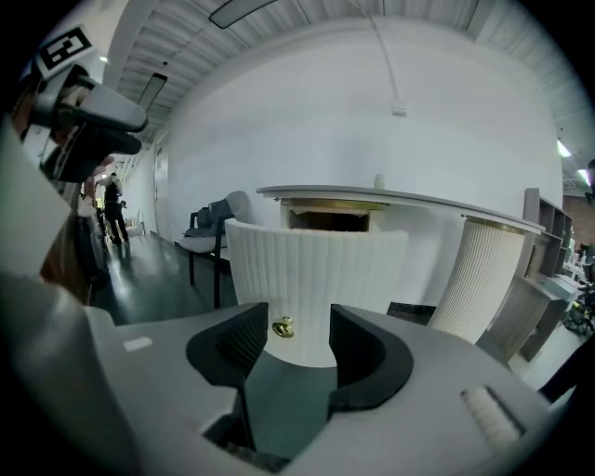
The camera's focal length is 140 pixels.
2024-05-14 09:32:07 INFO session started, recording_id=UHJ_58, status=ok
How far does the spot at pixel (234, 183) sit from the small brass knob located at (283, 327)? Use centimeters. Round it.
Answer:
123 centimeters
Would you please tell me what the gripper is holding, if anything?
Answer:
The gripper does not appear to be holding anything, as its jaws are open.
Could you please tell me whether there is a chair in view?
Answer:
Yes, there is.
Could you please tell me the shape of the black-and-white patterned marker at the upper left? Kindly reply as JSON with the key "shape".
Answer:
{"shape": "square"}
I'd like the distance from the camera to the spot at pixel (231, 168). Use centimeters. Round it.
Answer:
107 centimeters
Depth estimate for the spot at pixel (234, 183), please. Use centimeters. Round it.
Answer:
109 centimeters
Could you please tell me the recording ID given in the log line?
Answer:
UHJ_58
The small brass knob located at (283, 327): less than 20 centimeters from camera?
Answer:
yes
